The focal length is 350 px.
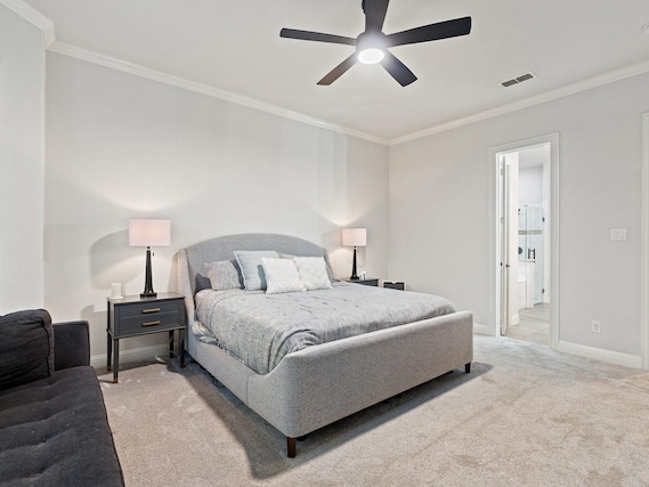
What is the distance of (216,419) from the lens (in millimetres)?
2263

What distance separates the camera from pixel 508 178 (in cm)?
477

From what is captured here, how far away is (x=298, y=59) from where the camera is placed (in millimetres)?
3140

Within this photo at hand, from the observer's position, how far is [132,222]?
9.87ft

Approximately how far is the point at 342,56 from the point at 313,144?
5.46 ft

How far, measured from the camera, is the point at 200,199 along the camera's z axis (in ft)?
12.2

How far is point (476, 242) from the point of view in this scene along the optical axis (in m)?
4.52

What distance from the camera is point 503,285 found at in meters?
4.57

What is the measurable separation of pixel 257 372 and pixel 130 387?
124 cm

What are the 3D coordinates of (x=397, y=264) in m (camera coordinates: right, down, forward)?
(1.15, 0.32, 5.52)

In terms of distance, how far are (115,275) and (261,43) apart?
8.02 feet

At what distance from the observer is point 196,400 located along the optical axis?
2517 mm

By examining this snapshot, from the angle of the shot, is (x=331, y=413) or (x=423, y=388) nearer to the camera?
(x=331, y=413)

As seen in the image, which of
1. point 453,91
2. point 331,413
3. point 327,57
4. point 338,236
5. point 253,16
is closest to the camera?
point 331,413

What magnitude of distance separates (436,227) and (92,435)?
14.9 feet

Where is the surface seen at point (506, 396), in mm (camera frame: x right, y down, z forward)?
(1380, 1157, 2651)

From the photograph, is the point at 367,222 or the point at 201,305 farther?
the point at 367,222

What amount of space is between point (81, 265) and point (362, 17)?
3083mm

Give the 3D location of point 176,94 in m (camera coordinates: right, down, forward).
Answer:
(-1.53, -1.54, 3.56)

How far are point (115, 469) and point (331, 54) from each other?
124 inches

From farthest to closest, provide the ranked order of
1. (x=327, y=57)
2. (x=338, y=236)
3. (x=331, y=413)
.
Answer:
(x=338, y=236)
(x=327, y=57)
(x=331, y=413)

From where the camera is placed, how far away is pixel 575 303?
3.66m
